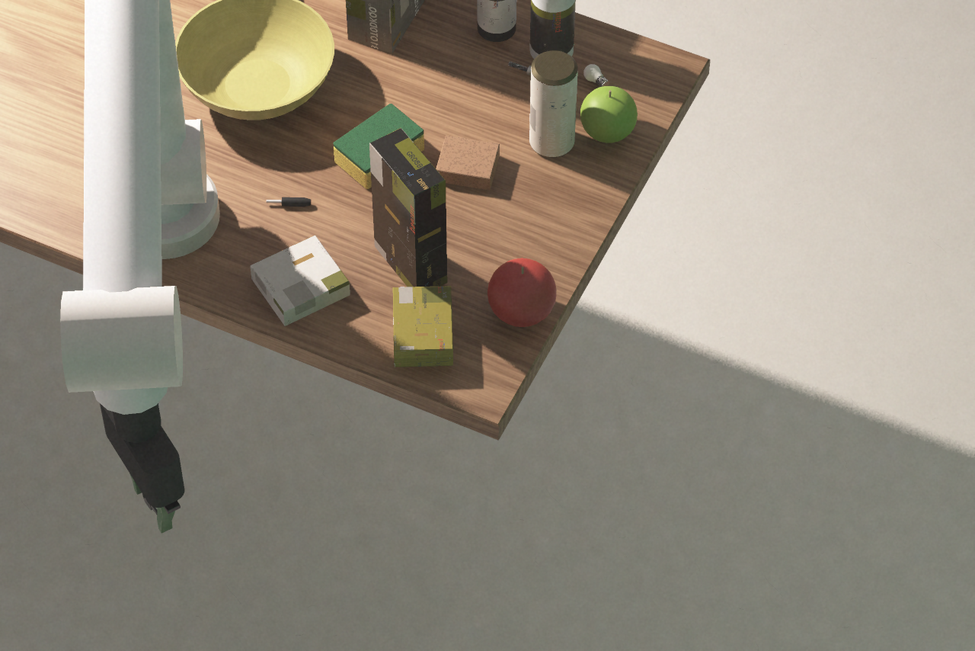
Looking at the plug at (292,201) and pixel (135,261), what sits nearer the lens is pixel (135,261).
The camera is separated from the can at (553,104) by 10 feet.
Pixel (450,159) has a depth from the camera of 10 feet.
